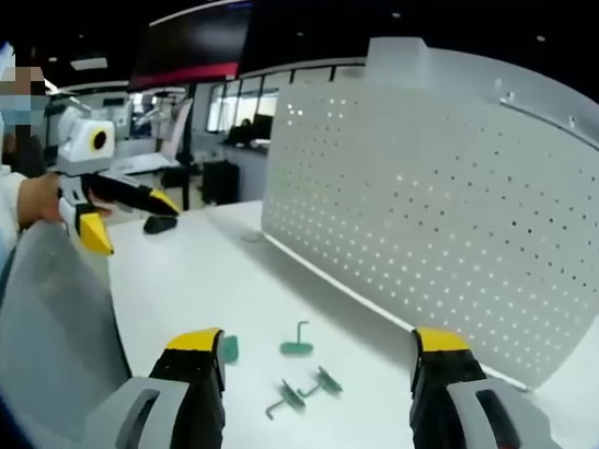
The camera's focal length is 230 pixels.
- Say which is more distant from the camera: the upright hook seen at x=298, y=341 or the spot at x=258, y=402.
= upright hook seen at x=298, y=341
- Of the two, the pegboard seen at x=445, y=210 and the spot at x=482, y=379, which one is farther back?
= pegboard seen at x=445, y=210
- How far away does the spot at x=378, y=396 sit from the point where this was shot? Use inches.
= 8.5
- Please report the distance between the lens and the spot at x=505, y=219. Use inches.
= 8.1
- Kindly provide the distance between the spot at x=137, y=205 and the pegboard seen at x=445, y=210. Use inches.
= 15.8
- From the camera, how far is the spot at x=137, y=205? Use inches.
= 9.5
